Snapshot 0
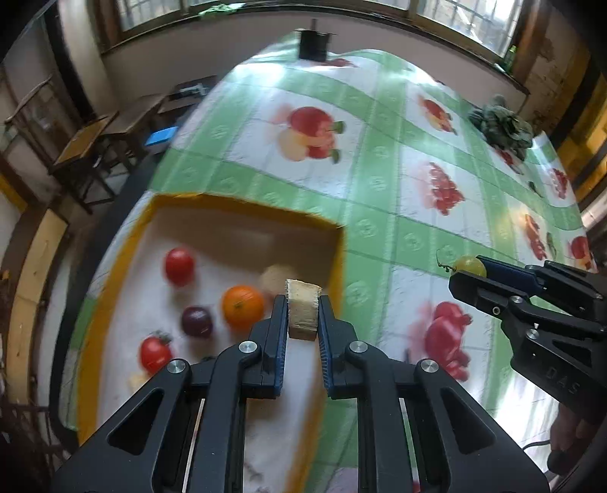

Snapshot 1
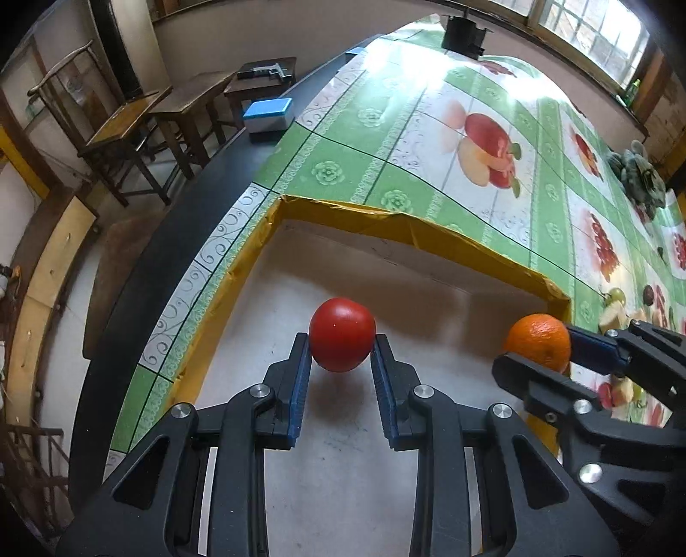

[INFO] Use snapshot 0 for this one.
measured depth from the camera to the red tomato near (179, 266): 17 cm.
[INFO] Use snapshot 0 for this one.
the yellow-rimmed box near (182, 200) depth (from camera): 19 cm.
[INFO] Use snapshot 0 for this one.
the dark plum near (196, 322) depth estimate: 16 cm.
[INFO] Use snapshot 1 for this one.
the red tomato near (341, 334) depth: 11 cm.
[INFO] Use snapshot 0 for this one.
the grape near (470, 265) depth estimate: 12 cm.
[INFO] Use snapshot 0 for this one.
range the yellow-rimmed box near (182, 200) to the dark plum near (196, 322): 11 cm.
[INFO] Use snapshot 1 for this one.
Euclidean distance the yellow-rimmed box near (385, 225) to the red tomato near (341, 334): 6 cm.
